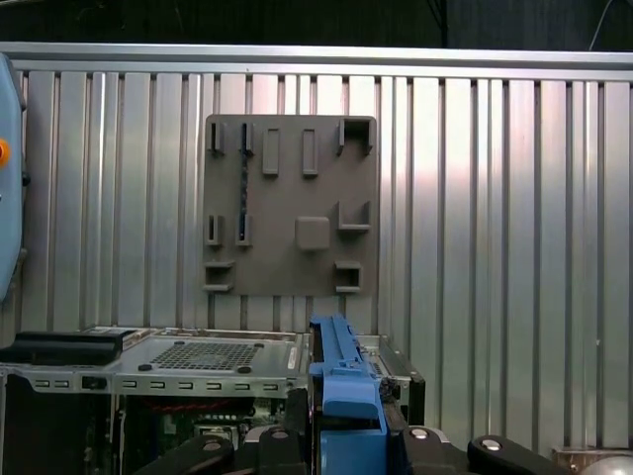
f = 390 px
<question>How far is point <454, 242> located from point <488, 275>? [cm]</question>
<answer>approximately 5.7cm</answer>
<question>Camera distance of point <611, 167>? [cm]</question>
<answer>approximately 47.8cm</answer>
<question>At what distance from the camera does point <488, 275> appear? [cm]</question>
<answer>approximately 47.6cm</answer>
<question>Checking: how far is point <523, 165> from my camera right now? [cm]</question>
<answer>approximately 47.9cm</answer>
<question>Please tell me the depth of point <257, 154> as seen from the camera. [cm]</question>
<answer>approximately 46.7cm</answer>
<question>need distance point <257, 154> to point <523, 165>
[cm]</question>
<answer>approximately 32.6cm</answer>
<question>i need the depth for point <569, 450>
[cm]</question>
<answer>approximately 46.5cm</answer>
